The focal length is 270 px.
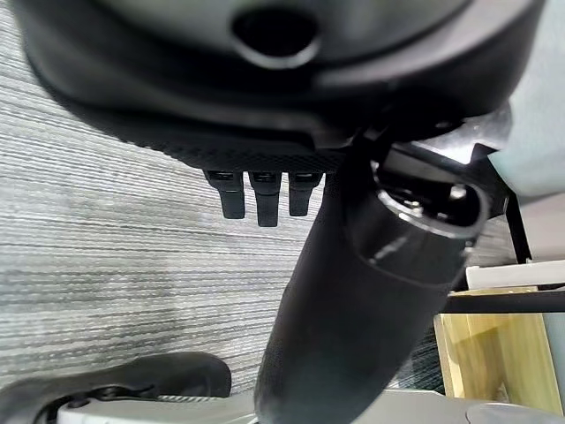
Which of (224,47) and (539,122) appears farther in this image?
(539,122)

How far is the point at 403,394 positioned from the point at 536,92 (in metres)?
0.54

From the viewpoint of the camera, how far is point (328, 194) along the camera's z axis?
0.219 ft

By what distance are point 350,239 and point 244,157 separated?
37 millimetres

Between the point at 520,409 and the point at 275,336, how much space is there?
0.660ft

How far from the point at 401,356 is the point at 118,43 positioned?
8.3 centimetres

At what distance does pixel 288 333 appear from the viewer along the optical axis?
0.07 metres

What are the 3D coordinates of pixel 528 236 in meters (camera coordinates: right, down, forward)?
(0.810, 0.046, 0.923)

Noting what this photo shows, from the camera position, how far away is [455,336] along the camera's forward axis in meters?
0.41

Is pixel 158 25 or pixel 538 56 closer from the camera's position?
pixel 158 25

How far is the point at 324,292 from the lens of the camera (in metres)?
0.06

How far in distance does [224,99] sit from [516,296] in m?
0.40

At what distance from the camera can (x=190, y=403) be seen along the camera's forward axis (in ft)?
0.62

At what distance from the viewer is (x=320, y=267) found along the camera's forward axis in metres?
0.06

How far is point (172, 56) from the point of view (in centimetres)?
4.1

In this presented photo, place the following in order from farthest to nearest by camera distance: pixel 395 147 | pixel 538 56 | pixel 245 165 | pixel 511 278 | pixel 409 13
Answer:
pixel 511 278
pixel 538 56
pixel 245 165
pixel 395 147
pixel 409 13

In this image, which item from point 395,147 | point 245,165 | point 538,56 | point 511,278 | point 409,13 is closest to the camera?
point 409,13

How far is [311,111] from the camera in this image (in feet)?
0.17

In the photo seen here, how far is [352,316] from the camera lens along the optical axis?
5.9 cm

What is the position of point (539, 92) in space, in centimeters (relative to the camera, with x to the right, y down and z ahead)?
(40.9, -21.8, 43.9)

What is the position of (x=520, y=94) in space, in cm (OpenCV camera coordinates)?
(38.8, -22.0, 45.5)

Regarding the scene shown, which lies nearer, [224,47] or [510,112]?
[224,47]

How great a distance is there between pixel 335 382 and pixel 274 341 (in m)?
0.02
